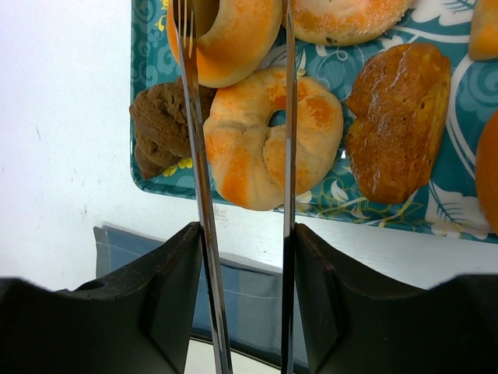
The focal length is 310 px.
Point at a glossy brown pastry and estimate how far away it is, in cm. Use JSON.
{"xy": [398, 99], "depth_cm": 17.8}
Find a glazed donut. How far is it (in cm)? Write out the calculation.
Pixel: (338, 22)
Opposite edges: (294, 22), (395, 22)
Size in the image = 395 - 294 = 101 px
Actual size ≈ 6.4 cm
Distance = focal length * actual size / size in the image = 310 * 6.4 / 101 = 19.6 cm
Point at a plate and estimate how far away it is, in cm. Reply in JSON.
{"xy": [443, 208], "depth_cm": 20.3}
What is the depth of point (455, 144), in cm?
19.7
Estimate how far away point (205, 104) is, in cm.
24.9
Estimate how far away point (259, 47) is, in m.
0.199
